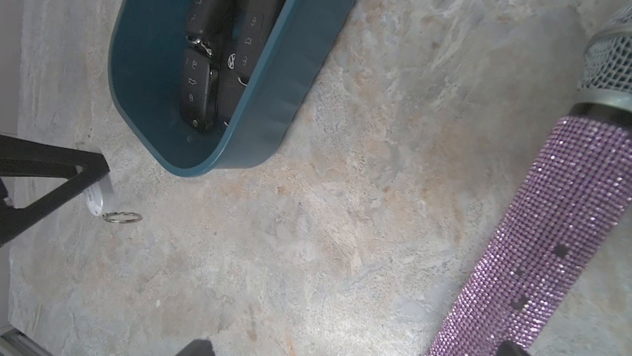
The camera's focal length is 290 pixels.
<question>How far does the glittery purple microphone at (x=554, y=248) sit to either side of the jaws? Report lengths in cm.</question>
<answer>8.9 centimetres right</answer>
<question>What's the forward offset of the glittery purple microphone at (x=554, y=248) from the fingertips along the tool axis? Report lengths in cm.</question>
<answer>4.2 centimetres</answer>
